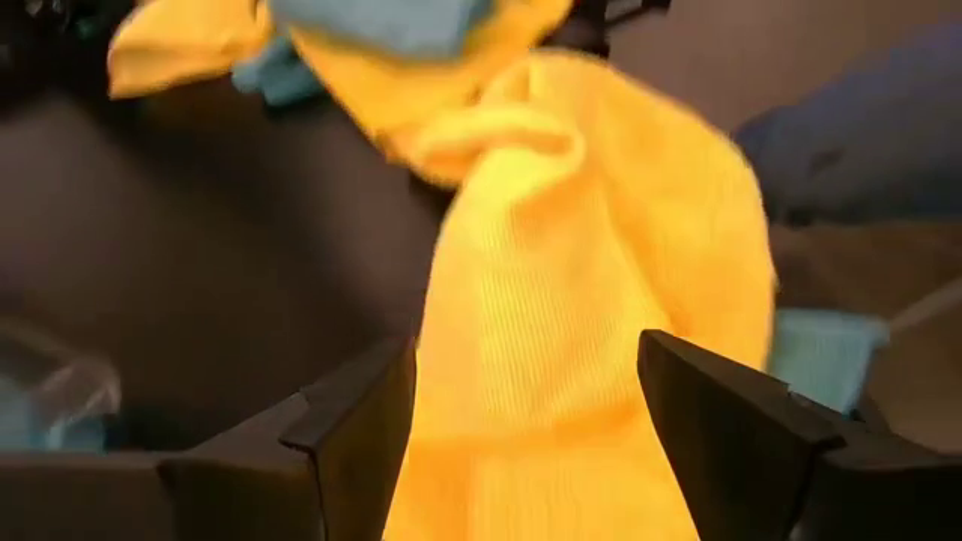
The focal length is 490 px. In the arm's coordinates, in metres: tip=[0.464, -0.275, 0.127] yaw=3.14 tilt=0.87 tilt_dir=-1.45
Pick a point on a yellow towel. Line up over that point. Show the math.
Yellow towel: pixel (579, 301)
Spot straight below the gripper: (544, 427)
Offset right in the picture ≈ 0.016 m
Offset up in the picture ≈ 0.043 m
Picture right, in the arm's axes = (cos(yaw), sin(yaw)) = (cos(3.14), sin(3.14)) = (-1.000, 0.002)
Picture up, in the arm's axes = (-sin(yaw), cos(yaw)) = (-0.002, -1.000)
Move = offset right × picture right + offset up × picture up = 0.016 × (-1.000, 0.002) + 0.043 × (-0.002, -1.000) = (-0.016, -0.043) m
New position = tip + move = (0.464, -0.275) + (-0.016, -0.043) = (0.448, -0.318) m
Distance to move = √((-0.016)² + (-0.043)²) = 0.046 m
Lined up before the move (within 0.02 m)? 0.046 ≥ 0.02, so no
